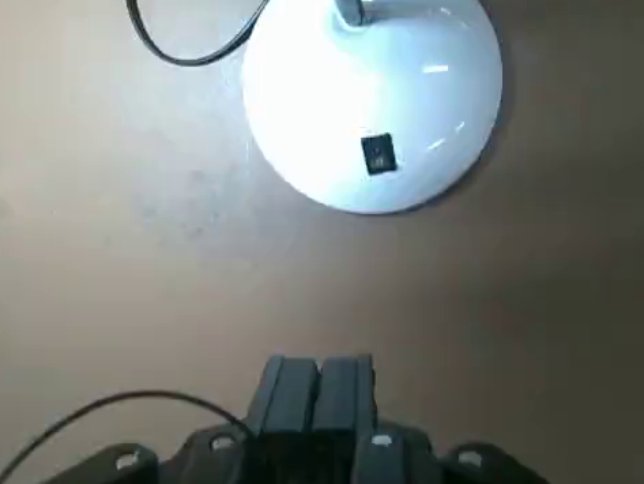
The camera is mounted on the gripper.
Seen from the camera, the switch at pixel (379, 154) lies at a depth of 10.9 in.
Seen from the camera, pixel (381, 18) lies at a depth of 10.5 in.
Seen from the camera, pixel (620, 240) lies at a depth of 11.0 in.
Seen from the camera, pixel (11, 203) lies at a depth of 13.3 in.
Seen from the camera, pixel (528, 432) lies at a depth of 12.2 in.
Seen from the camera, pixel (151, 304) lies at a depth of 13.2 in.
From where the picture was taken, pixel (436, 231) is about 11.6 in away.
